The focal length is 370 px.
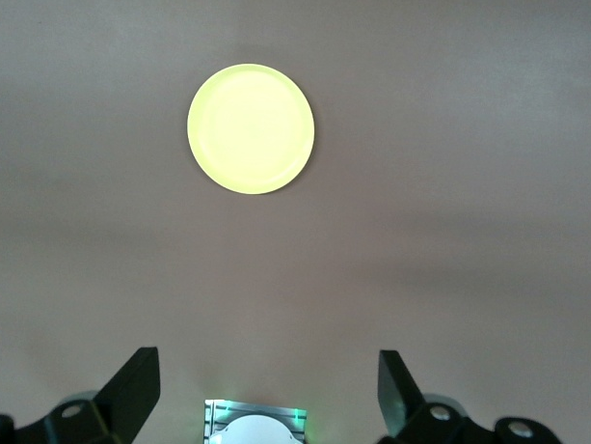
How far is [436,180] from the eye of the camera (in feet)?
1.878

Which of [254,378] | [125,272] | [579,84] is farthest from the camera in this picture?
[254,378]

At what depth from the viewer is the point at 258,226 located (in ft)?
1.976

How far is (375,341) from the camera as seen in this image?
0.655 metres

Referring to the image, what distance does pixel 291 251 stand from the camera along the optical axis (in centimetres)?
61.2

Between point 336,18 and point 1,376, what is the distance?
0.860 metres

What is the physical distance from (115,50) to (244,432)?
666 millimetres

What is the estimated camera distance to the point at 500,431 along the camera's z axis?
96 millimetres

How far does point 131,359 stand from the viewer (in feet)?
0.448

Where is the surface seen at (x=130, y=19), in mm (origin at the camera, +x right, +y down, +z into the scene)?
(-232, -284, 522)

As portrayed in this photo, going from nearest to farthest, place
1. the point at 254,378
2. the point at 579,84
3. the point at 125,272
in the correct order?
the point at 579,84
the point at 125,272
the point at 254,378

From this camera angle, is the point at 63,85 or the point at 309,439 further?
the point at 309,439

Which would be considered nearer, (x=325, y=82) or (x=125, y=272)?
(x=325, y=82)

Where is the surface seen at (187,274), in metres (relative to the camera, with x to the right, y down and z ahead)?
(-0.182, 0.089, 0.630)

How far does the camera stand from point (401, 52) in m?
0.523

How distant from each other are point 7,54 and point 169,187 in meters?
0.293

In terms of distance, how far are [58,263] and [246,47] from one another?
0.471 m

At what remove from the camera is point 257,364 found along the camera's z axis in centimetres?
67.7

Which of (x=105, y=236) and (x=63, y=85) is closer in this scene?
(x=63, y=85)

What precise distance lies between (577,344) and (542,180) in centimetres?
31.2

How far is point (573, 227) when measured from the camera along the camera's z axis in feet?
1.923

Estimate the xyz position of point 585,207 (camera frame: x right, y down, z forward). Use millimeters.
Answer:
(455, -23, 576)

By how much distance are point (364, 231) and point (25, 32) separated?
576 mm
